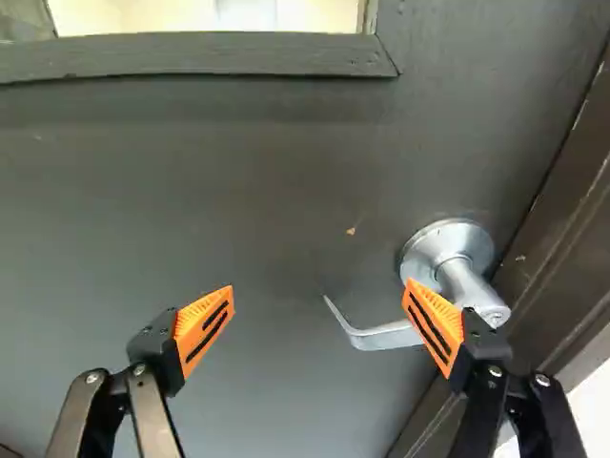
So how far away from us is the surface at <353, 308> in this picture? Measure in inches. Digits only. 10.2
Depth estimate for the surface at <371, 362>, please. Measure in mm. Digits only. 316
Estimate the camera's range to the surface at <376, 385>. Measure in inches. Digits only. 13.7
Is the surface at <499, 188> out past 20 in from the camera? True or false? false
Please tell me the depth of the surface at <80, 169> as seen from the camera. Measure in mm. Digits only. 173
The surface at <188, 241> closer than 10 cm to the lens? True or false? false
